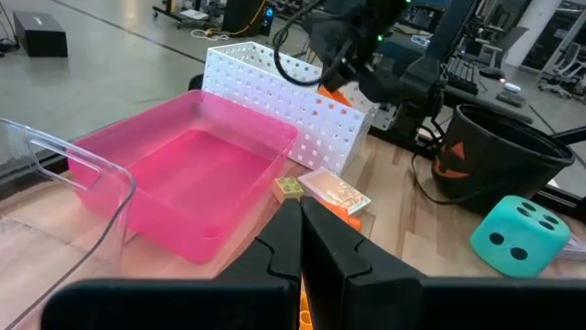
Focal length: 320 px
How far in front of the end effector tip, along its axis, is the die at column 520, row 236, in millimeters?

245

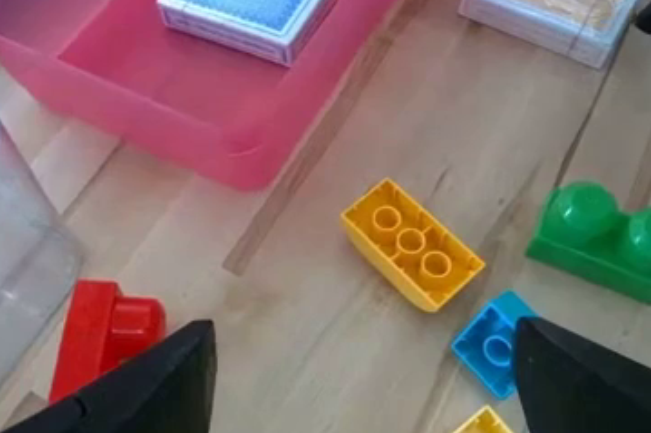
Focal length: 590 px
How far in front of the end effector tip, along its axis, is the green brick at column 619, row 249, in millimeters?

148

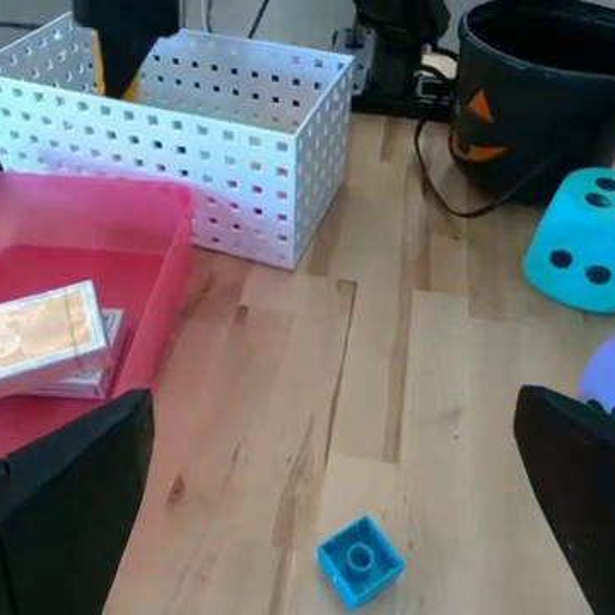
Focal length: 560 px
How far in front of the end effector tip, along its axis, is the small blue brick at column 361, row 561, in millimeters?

127

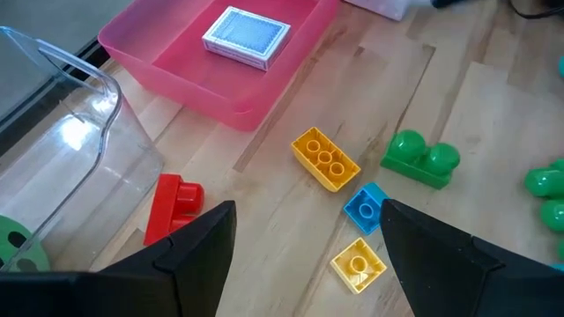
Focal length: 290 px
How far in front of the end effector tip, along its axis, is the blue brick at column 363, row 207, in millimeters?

125

